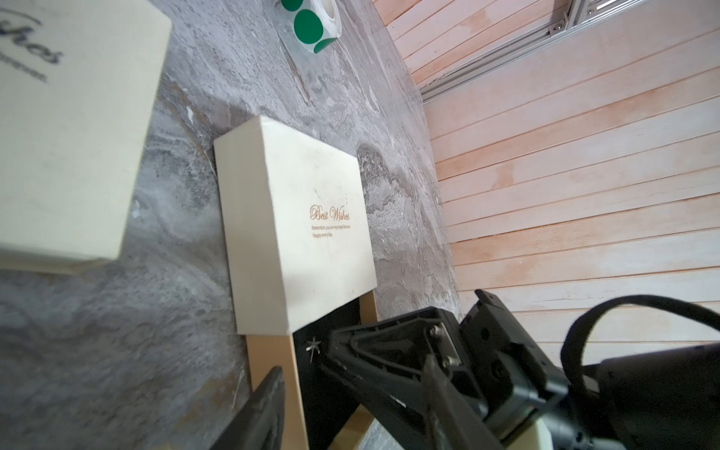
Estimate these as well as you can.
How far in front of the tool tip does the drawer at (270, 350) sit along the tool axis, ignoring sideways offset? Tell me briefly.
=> About 16 mm.
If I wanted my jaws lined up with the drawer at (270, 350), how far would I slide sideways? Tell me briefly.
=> 37 mm to the left, approximately.
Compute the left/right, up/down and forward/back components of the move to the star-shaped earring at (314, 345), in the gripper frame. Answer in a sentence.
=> Move 22 mm to the left, 28 mm down and 35 mm forward.
